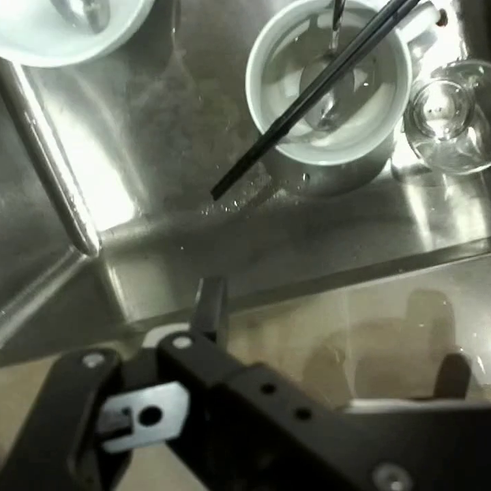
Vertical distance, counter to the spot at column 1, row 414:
0.000 meters
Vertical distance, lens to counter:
0.245 meters
